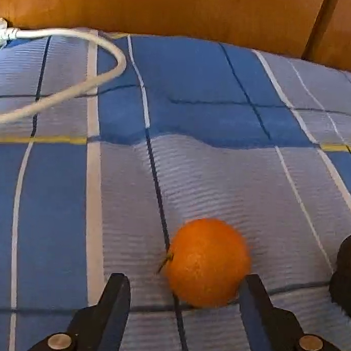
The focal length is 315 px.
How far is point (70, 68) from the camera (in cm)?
22.1
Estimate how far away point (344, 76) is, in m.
0.335
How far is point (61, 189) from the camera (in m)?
0.158
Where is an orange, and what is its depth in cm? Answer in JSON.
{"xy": [207, 263], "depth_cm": 12.4}
